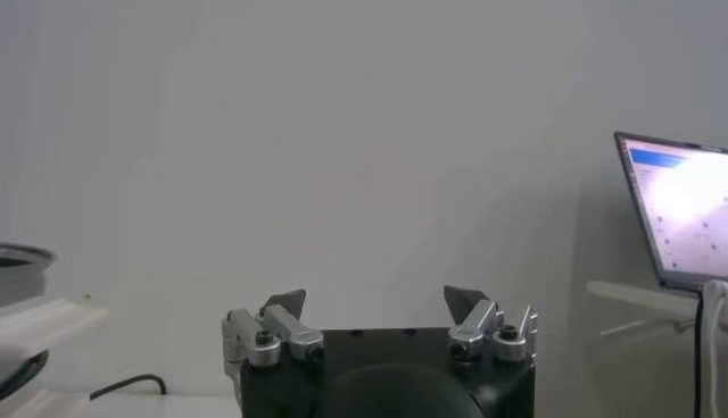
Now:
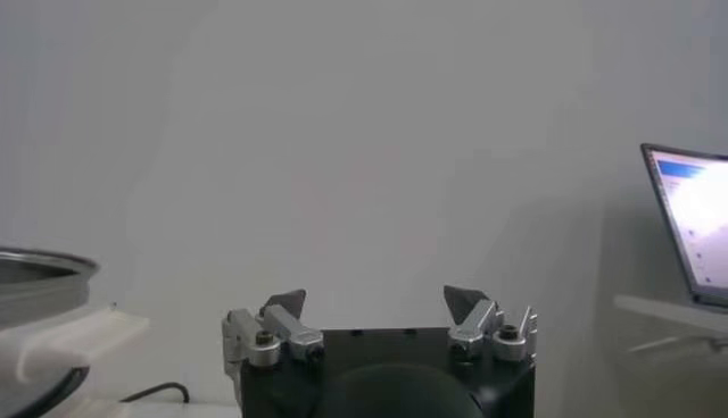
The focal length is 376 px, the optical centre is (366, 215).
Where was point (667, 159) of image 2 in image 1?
[639, 147]
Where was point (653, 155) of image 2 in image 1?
[626, 143]
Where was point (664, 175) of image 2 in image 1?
[636, 163]
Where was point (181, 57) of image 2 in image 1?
[151, 42]
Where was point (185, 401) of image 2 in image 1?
[163, 393]
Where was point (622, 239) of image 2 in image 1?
[596, 226]
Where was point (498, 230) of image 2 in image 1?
[475, 218]
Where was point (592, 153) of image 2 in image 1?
[567, 142]
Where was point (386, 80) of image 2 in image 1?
[362, 67]
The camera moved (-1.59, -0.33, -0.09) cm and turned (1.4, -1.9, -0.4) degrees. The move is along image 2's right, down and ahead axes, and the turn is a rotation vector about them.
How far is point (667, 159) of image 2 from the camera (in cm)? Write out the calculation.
Same point in image 1: (639, 147)
Lens distortion: small
Without the rotation = (639, 147) rotated by (-1.4, 1.9, 0.4) degrees = (658, 157)
Parallax in x = 658 − 667 = -9 px, too small to triangulate
Estimated depth ≈ 57.5 cm
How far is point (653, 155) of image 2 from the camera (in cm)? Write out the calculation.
Same point in image 1: (626, 143)
Lens distortion: small
Without the rotation = (626, 143) rotated by (-1.4, 1.9, 0.4) degrees = (644, 153)
Parallax in x = 644 − 653 = -9 px, too small to triangulate
Estimated depth ≈ 57.1 cm
